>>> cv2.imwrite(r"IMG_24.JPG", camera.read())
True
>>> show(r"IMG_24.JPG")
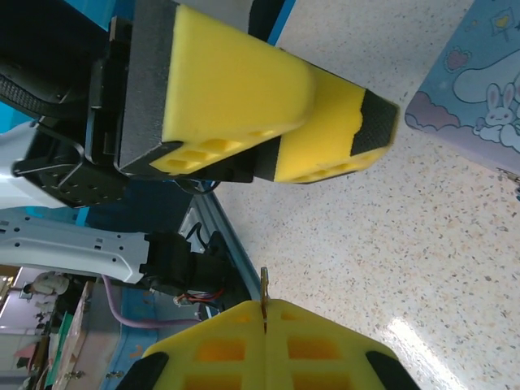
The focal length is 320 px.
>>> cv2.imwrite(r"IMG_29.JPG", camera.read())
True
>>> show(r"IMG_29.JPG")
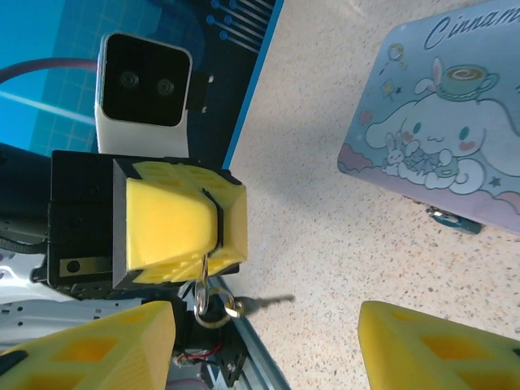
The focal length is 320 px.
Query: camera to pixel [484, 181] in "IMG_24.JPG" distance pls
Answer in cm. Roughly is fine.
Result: 24cm.
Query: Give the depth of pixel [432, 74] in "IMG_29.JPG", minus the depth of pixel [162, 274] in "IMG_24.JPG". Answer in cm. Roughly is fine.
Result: -24cm.
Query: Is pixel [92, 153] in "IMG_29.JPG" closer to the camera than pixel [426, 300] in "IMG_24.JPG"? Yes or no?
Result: Yes.
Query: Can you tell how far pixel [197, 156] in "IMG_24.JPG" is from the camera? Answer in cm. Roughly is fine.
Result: 10cm.
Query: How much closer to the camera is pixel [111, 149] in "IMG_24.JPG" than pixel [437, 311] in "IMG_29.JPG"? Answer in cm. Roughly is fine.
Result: 12cm.
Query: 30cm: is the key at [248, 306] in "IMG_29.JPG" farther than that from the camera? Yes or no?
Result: Yes.
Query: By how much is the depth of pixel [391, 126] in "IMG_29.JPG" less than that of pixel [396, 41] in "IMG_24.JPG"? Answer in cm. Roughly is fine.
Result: 12cm.
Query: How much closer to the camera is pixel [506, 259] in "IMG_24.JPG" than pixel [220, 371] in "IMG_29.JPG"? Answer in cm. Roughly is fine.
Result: 32cm.
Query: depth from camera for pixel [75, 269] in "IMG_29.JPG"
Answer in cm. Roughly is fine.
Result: 16cm.
